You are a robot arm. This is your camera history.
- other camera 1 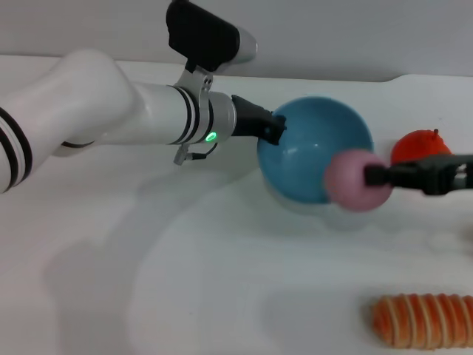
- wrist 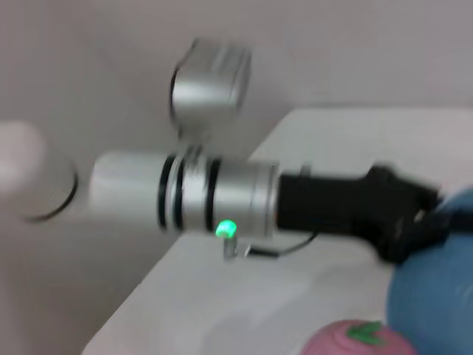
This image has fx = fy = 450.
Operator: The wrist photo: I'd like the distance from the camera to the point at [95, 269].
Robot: 1017 mm
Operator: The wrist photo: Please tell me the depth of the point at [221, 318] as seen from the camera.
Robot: 573 mm
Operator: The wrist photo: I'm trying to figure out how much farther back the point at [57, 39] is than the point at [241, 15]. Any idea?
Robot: 339 mm
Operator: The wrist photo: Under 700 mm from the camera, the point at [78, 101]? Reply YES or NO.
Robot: NO
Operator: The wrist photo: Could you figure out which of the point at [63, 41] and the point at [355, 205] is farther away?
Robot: The point at [63, 41]
